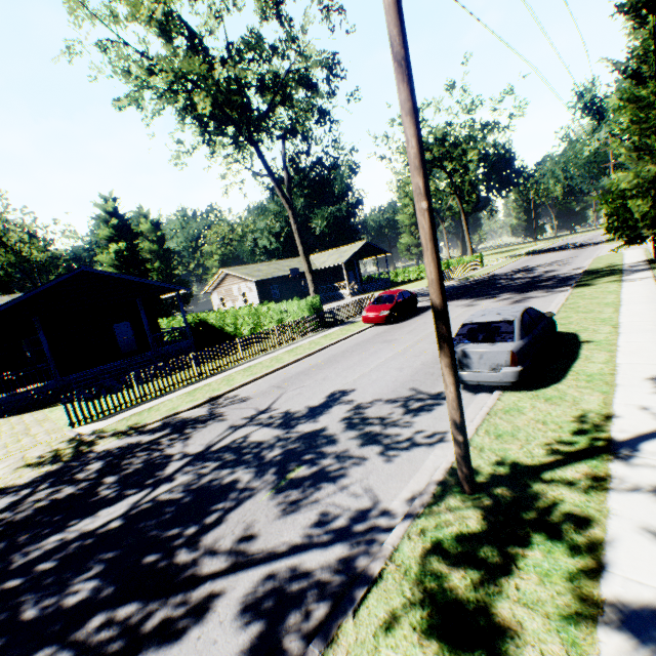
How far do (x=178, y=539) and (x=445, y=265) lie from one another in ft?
157

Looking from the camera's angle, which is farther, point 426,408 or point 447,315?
point 426,408

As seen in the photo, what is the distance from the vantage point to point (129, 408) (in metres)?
12.6

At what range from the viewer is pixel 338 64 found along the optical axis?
15195 mm

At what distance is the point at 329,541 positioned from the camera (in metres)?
4.50

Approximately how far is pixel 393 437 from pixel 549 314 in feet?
19.6

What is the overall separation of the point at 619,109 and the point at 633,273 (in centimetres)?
886

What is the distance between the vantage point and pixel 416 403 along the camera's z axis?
8.12 metres

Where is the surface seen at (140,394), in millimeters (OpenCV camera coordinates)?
(-7615, 2691, 13352)

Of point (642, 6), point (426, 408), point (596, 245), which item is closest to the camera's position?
point (426, 408)

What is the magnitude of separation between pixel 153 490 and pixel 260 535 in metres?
3.14

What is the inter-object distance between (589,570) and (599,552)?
276 millimetres

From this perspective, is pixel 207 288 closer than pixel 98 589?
No

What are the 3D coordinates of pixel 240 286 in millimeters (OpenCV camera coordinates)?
(-10404, -4928, 38938)

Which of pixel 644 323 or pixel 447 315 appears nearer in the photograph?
pixel 447 315

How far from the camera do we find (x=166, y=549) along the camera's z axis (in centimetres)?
497

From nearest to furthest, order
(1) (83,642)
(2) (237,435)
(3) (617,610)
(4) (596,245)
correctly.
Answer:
(3) (617,610), (1) (83,642), (2) (237,435), (4) (596,245)

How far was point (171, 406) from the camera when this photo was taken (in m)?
11.8

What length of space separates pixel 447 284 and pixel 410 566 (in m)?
31.7

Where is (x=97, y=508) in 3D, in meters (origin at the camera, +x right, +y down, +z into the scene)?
(-4.52, 3.55, 6.44)

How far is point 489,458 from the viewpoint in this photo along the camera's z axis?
533cm

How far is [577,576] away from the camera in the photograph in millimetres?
3283

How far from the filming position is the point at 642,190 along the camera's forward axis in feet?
60.4
